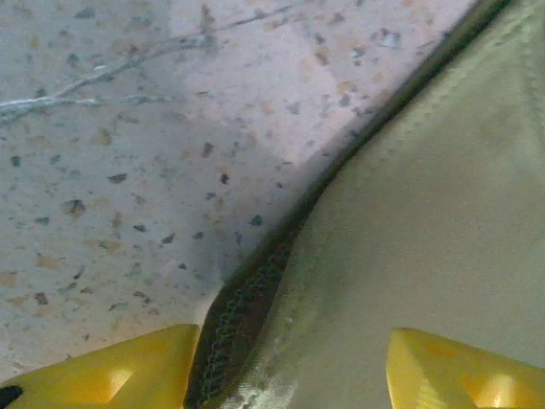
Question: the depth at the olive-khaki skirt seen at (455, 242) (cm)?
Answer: It's about 11.9cm away.

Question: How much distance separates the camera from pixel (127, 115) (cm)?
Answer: Depth: 7.1cm.

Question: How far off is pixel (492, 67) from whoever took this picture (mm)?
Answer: Maybe 99mm.

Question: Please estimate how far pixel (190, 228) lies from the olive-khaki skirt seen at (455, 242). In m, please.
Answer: Approximately 0.079m.

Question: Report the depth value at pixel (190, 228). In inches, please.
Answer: 3.3in from the camera.

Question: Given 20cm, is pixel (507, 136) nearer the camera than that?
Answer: yes

